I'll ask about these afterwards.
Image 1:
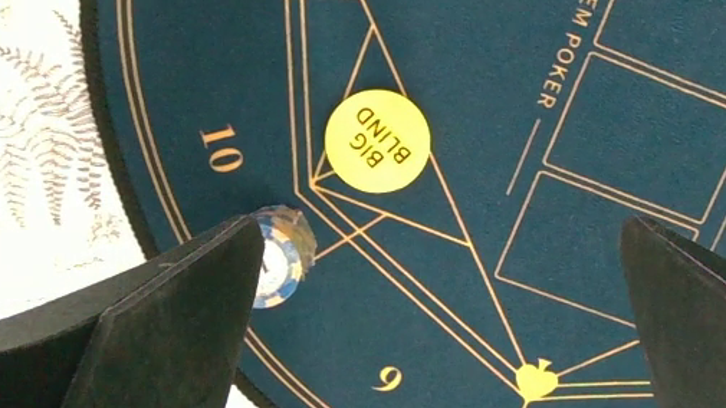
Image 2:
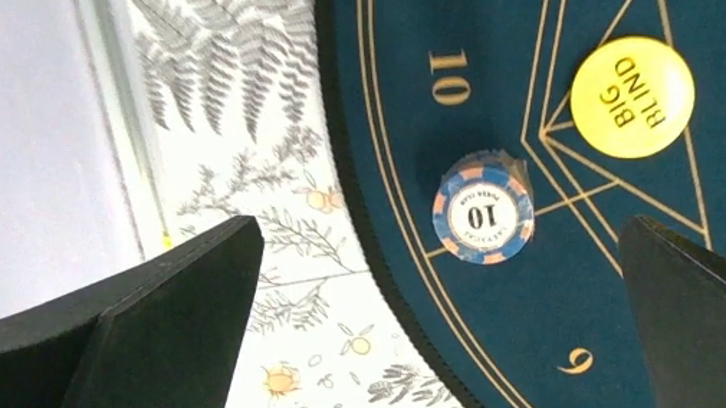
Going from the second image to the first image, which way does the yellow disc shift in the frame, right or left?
left
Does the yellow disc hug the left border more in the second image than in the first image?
no
